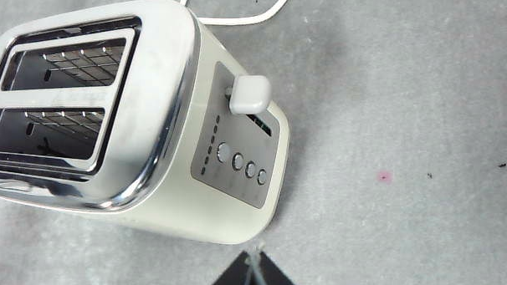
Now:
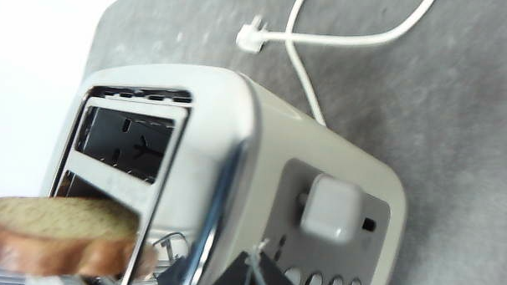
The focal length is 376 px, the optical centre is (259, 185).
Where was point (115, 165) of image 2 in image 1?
[60, 87]
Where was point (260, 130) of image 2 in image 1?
[199, 35]
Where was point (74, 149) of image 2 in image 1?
[0, 90]
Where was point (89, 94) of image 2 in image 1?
[13, 43]
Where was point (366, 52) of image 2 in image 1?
[246, 30]
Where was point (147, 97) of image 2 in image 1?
[87, 32]
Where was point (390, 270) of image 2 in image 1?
[283, 171]
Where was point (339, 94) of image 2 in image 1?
hidden
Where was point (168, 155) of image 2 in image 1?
[124, 60]
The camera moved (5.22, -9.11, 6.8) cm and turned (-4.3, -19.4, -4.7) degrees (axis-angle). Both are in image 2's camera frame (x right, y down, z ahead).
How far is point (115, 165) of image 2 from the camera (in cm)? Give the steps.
In image 1: (60, 87)
Lens distortion: small
With the camera's turn undone = (60, 87) rotated by (4.3, 19.4, 4.7) degrees = (209, 58)
Shift in y = 58 - 165 = -107 px
Pixels from centre = 58 - 185 = -127 px
Depth = (focal length * move down - pixels from centre * move ahead) / shift = (376 * (-9.11) - (-127) * 6.8) / (-107) = (-3425.36 - (-863.6)) / (-107) = -2561.76 / (-107) = 23.9 cm
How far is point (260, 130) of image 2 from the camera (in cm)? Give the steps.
In image 1: (199, 35)
Lens distortion: small
With the camera's turn undone = (199, 35) rotated by (4.3, 19.4, 4.7) degrees = (342, 0)
Shift in y = 0 - 130 = -130 px
Pixels from centre = 0 - 185 = -185 px
Depth = (focal length * move down - pixels from centre * move ahead) / shift = (376 * (-9.11) - (-185) * 6.8) / (-130) = (-3425.36 - (-1258)) / (-130) = -2167.36 / (-130) = 16.7 cm
